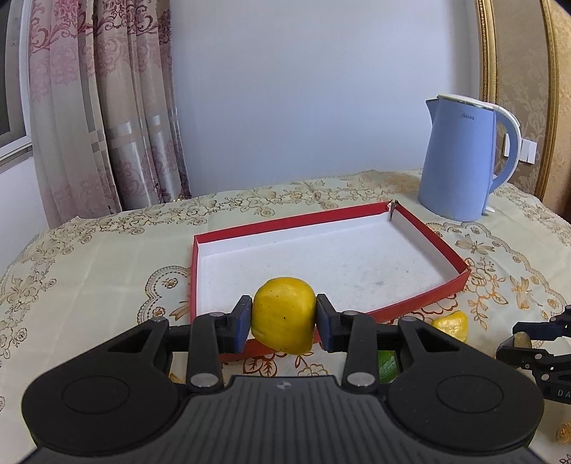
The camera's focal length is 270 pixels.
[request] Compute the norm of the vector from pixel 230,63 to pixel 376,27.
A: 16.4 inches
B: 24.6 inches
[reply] B: 24.6 inches
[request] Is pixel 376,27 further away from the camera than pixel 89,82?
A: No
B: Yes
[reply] B: Yes
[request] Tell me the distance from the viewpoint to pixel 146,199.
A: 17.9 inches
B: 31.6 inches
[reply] B: 31.6 inches
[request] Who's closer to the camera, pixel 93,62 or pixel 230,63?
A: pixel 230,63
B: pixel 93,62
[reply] B: pixel 93,62
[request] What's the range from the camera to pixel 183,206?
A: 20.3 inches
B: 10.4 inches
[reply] A: 20.3 inches
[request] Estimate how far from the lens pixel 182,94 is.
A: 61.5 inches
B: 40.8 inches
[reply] B: 40.8 inches
